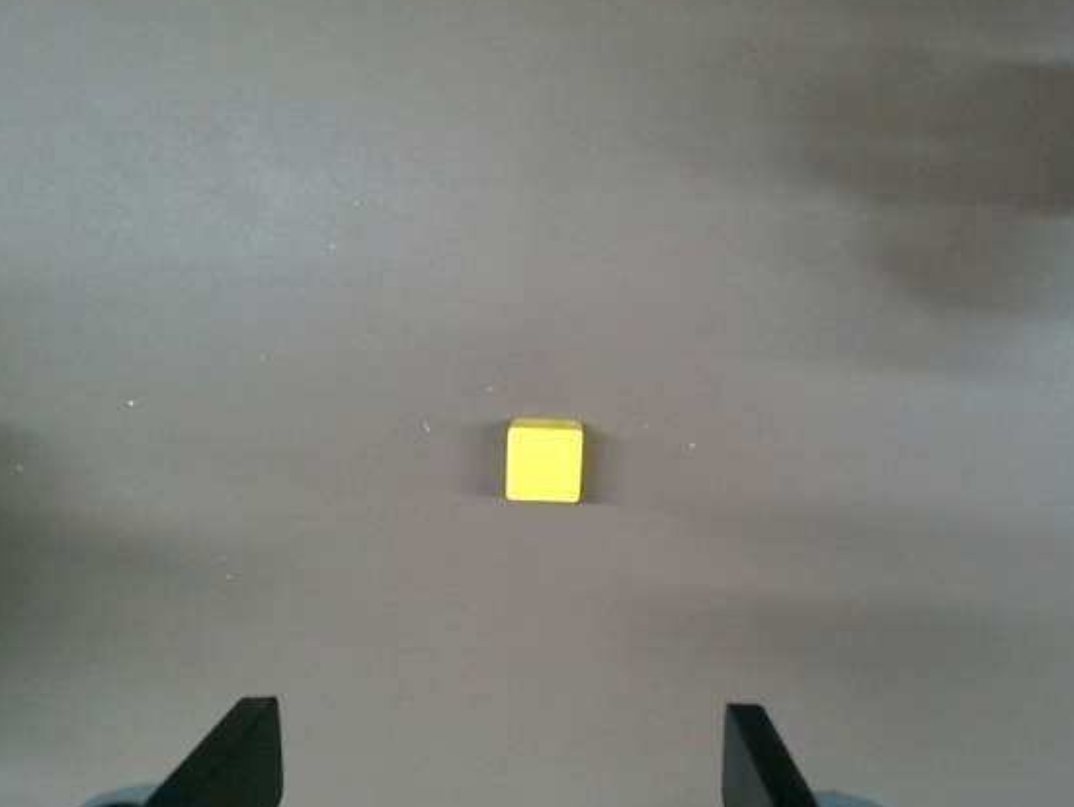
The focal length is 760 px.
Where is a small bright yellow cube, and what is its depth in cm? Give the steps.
Location: (543, 448)
Endpoints: (544, 419), (544, 501)
Span in the image = 501 - 419 = 82 px
Actual span ≈ 5.5 cm
Distance from the camera = focal length · actual span / span in the image = 760 · 5.5 / 82 = 51.0 cm
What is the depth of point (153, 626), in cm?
58.5
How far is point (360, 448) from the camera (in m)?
0.56
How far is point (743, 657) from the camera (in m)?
0.58
